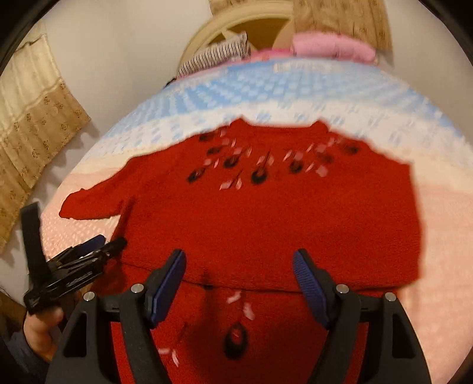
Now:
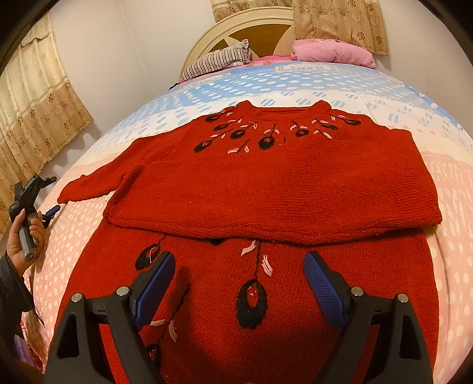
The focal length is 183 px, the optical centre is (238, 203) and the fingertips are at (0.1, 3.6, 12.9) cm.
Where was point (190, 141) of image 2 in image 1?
[184, 168]
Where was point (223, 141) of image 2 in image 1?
[216, 171]
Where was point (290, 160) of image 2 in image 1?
[282, 203]
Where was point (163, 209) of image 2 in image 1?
[161, 251]
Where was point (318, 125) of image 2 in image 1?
[313, 155]
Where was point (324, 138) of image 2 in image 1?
[319, 174]
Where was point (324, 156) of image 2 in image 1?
[318, 197]
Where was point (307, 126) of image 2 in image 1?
[302, 156]
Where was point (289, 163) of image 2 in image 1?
[281, 206]
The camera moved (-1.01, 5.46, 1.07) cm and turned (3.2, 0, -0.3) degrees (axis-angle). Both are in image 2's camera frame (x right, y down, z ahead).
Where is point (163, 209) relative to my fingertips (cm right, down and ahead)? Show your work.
Same point in image 1: (161, 251)
Lens distortion: too large to triangulate
Estimated depth ~ 16.2 cm
Right of the camera ~ -7.0 cm
Down from the camera ~ 0.5 cm
From the fingertips = (right, down, depth) - fingertips = (-7.0, 0.5, 16.2) - (0.1, 3.6, 12.9) = (-7.1, -3.1, 3.3) cm
Would closing now pinch that exact spot? no
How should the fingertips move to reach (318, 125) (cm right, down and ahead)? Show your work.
Same point in image 1: (313, 155)
Lens distortion: too large to triangulate
Estimated depth ~ 21.2 cm
Right of the camera ~ 10.8 cm
Down from the camera ~ -10.5 cm
From the fingertips = (right, down, depth) - fingertips = (10.8, -10.5, 21.2) - (0.1, 3.6, 12.9) = (10.7, -14.1, 8.3) cm
Would closing now pinch that exact spot? no
